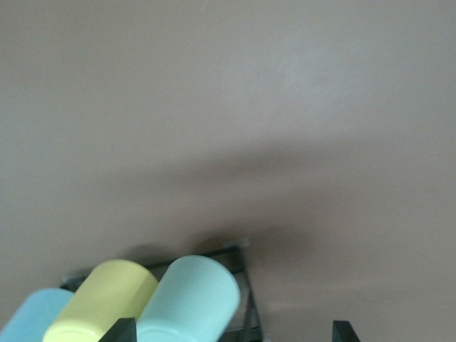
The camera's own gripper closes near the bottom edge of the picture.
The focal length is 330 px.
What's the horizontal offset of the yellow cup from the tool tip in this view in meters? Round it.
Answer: 0.11 meters left
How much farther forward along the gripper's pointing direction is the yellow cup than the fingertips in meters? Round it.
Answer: 0.12 meters
